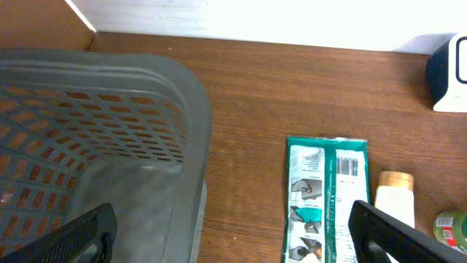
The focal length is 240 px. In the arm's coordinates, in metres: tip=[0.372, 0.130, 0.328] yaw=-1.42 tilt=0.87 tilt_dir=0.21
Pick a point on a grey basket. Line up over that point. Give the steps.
Grey basket: at (106, 113)
Spot straight below the gripper: (246, 230)
Error right in the image ~ -0.158 m
Error up in the image ~ 0.120 m
Image right, in the arm's axes = (cos(yaw), sin(yaw)) = (cos(-1.42), sin(-1.42)) = (0.150, -0.989)
Image up, in the arm's axes = (-sin(yaw), cos(yaw)) = (0.989, 0.150)
Move = error right * image right + error up * image up = -0.158 * (0.150, -0.989) + 0.120 * (0.989, 0.150) = (0.095, 0.174) m
Target = tip + move = (0.372, 0.130) + (0.095, 0.174) = (0.467, 0.304) m
Length of the move = sqrt(0.095**2 + 0.174**2) = 0.198 m
Lined up before the move (within 0.02 m)? 0.198 >= 0.02, so no
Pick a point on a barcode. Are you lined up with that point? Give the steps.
Barcode: at (347, 164)
Spot straight below the gripper: (246, 230)
Error right in the image ~ 0.179 m
Error up in the image ~ 0.108 m
Image right, in the arm's axes = (cos(yaw), sin(yaw)) = (cos(-1.42), sin(-1.42)) = (0.150, -0.989)
Image up, in the arm's axes = (-sin(yaw), cos(yaw)) = (0.989, 0.150)
Move = error right * image right + error up * image up = 0.179 * (0.150, -0.989) + 0.108 * (0.989, 0.150) = (0.134, -0.161) m
Target = tip + move = (0.372, 0.130) + (0.134, -0.161) = (0.506, -0.031) m
Length of the move = sqrt(0.134**2 + (-0.161)**2) = 0.209 m
Lined up (within 0.02 m)? 0.209 >= 0.02, so no
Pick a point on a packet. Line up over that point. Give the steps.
Packet: at (328, 161)
Spot straight below the gripper: (246, 230)
Error right in the image ~ 0.148 m
Error up in the image ~ 0.115 m
Image right, in the arm's axes = (cos(yaw), sin(yaw)) = (cos(-1.42), sin(-1.42)) = (0.150, -0.989)
Image up, in the arm's axes = (-sin(yaw), cos(yaw)) = (0.989, 0.150)
Move = error right * image right + error up * image up = 0.148 * (0.150, -0.989) + 0.115 * (0.989, 0.150) = (0.136, -0.129) m
Target = tip + move = (0.372, 0.130) + (0.136, -0.129) = (0.508, 0.001) m
Length of the move = sqrt(0.136**2 + (-0.129)**2) = 0.187 m
Lined up before the move (within 0.02 m)? 0.187 >= 0.02, so no
